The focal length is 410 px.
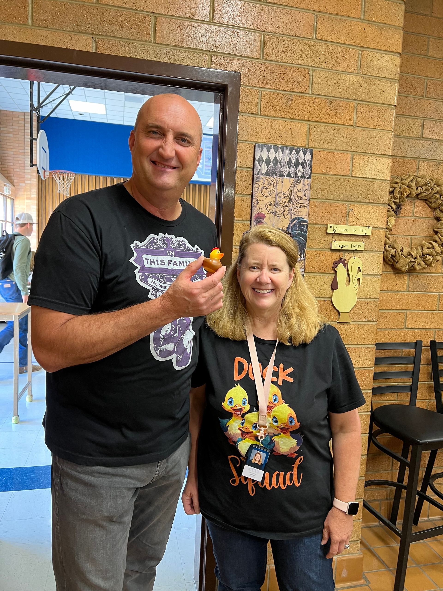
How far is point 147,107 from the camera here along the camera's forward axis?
1.21 meters

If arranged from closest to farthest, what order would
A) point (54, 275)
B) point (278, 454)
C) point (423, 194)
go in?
1. point (54, 275)
2. point (278, 454)
3. point (423, 194)

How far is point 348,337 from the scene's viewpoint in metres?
2.01

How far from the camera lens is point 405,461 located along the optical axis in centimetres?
219

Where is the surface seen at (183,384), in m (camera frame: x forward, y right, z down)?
(1.29, -0.12, 0.28)

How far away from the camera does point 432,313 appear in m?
2.61

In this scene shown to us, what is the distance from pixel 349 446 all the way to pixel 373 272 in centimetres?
95

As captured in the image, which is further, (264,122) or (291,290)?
(264,122)

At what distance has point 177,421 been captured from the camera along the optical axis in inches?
52.1

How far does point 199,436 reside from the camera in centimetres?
146

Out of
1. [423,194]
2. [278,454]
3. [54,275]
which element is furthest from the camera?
[423,194]

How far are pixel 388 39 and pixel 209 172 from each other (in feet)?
16.5

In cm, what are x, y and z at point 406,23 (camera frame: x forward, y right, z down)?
(238, 108, -159)

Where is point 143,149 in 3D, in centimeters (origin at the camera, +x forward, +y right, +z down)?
(120, -23, -43)

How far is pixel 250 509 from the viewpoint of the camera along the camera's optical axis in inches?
49.8

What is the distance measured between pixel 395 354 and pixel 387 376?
200mm

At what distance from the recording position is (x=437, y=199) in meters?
2.51

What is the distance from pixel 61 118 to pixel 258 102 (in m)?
6.28

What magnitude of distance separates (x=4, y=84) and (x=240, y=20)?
653 centimetres

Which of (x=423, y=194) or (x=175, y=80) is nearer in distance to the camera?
(x=175, y=80)

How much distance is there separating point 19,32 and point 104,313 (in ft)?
4.01

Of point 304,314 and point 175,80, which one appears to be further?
point 175,80

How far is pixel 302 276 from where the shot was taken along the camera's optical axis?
1945 millimetres
